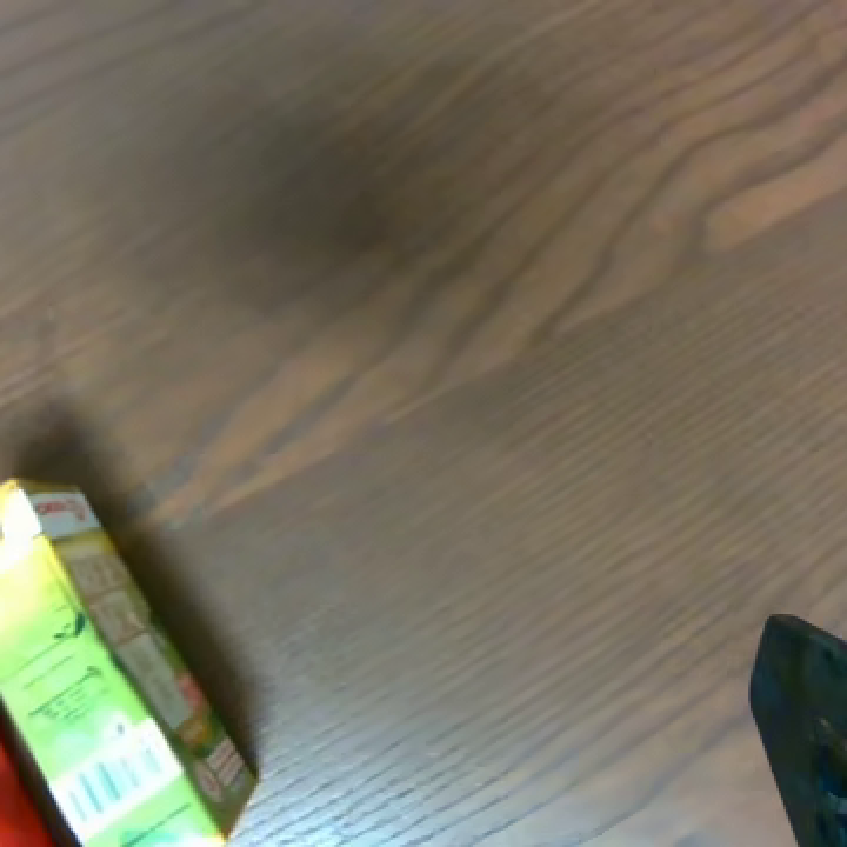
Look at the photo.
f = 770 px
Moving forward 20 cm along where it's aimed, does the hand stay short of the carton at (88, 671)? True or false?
false
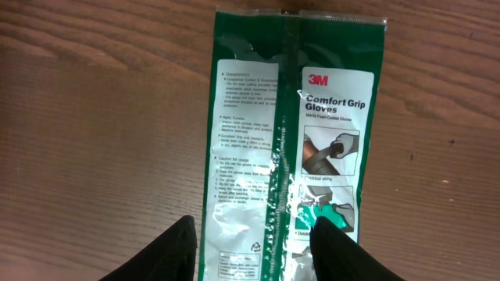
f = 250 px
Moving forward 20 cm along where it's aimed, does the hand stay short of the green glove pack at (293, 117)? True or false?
false
